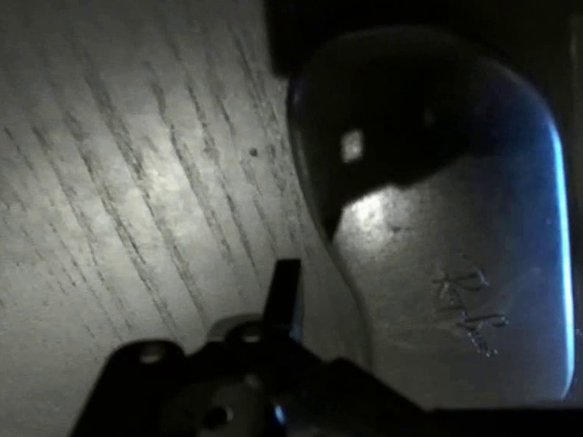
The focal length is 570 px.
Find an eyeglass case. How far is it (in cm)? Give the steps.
Location: (451, 255)
Edge pixels: (324, 238), (566, 198)
Size in pixels = √((566 - 324)² + (238 - 198)²) = 245 px
Real size ≈ 7.4 cm
Distance from the camera = focal length × real size / size in pixels = 570 × 7.4 / 245 = 17.2 cm
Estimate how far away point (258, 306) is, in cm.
22.3
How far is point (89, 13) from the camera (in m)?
0.161
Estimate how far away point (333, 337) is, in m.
0.234
